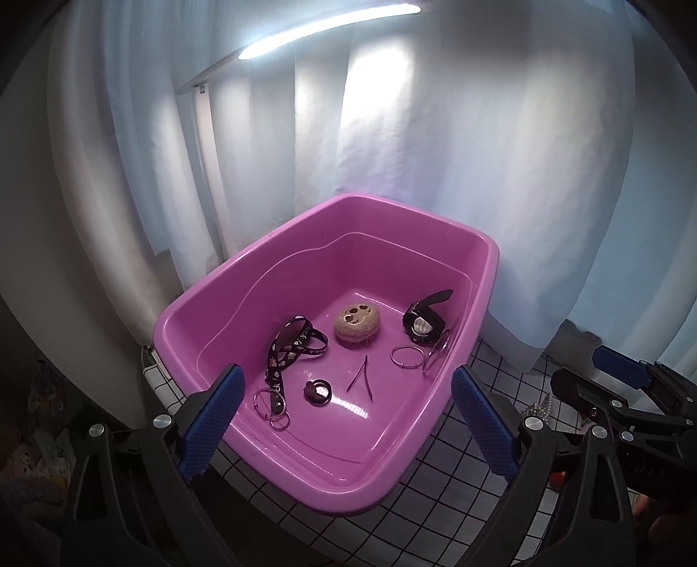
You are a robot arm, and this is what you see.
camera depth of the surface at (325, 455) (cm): 28.8
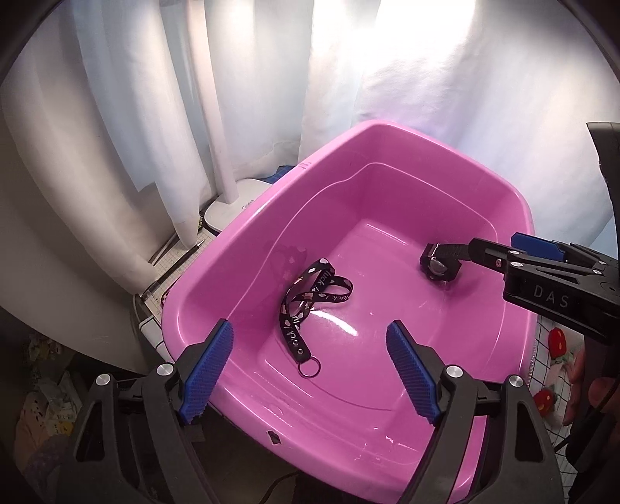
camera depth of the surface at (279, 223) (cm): 21.0
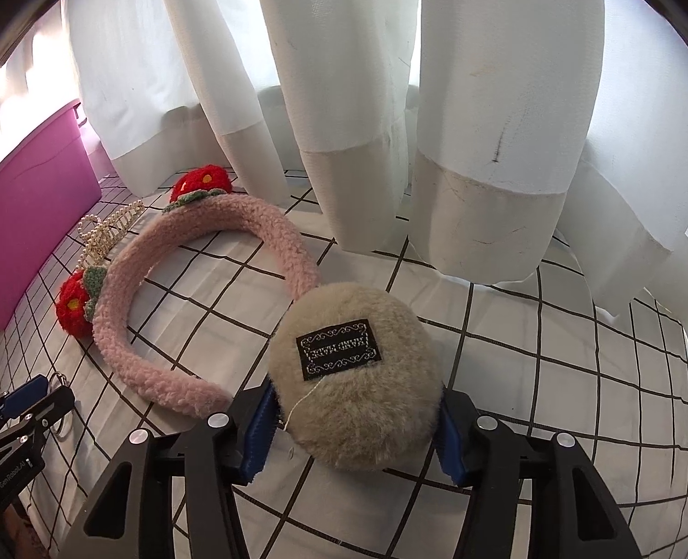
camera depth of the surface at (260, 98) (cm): 21.0
